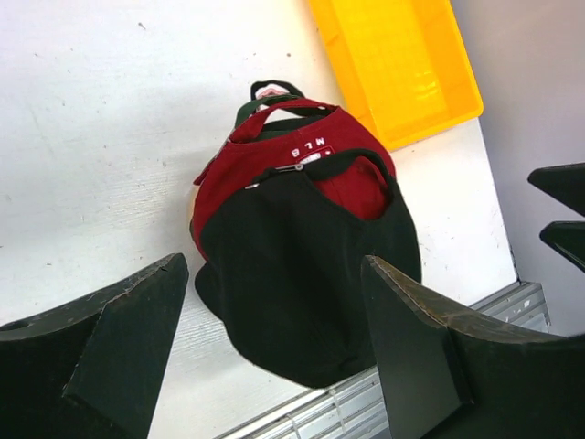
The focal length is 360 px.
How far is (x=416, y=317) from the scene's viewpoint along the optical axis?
0.284 ft

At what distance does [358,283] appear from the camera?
23.0 cm

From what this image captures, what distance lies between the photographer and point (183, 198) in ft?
1.50

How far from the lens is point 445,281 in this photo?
2.096ft

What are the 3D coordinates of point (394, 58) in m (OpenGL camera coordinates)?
(0.189, 0.285, -0.620)

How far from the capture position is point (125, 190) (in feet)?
1.40

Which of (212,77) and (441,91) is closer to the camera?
(212,77)

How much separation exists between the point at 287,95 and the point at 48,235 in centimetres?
30.2

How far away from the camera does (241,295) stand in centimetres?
24.7

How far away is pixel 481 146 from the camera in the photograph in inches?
27.67

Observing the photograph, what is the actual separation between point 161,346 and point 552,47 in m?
0.78

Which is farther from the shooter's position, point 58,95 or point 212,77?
point 212,77

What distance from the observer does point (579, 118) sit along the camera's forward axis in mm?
607

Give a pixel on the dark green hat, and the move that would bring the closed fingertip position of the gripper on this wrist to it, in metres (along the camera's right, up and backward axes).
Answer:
(272, 123), offset (-0.005, 0.096, -0.135)

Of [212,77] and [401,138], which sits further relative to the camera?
[401,138]

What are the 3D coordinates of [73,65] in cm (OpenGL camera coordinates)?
(-24.7, 18.4, -41.3)

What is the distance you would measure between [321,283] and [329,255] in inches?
0.73

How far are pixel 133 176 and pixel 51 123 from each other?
0.337 feet
